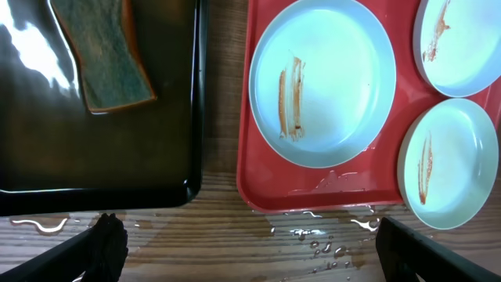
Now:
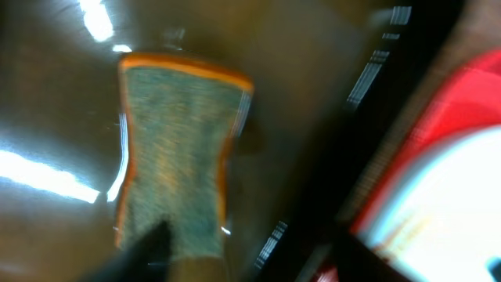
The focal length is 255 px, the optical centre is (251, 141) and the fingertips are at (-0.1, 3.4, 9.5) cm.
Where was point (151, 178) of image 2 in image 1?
[90, 56]
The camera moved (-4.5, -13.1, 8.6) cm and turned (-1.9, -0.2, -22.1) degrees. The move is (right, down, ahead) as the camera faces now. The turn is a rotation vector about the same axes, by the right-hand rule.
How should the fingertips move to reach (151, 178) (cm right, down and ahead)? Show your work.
Match in image 1: (90, 56)
Lens distortion: small
Corrected for the turn = (90, 56) rotated by (1.9, 0.2, 22.1) degrees = (135, -8)
Shift in y = -8 − 178 = -186 px
Pixels from centre = -8 − 141 = -149 px
Depth = (focal length × move down − pixels from centre × move ahead) ÷ shift = (255 × (-13.1) − (-149) × 8.6) ÷ (-186) = (-3340.5 − (-1281.4)) ÷ (-186) = -2059.1 ÷ (-186) = 11.1 cm
Right of the camera = (x − centre x) × depth ÷ focal length = (151 − 251) × 11.1 ÷ 255 = -4.4 cm
Down from the camera = (y − centre y) × depth ÷ focal length = (178 − 141) × 11.1 ÷ 255 = 1.6 cm
From the fingertips = (right, down, depth) − fingertips = (-4.4, 1.6, 11.1) − (-0.1, 3.4, 9.5) = (-4.3, -1.8, 1.6) cm
Is that point where the fingertips would close? no
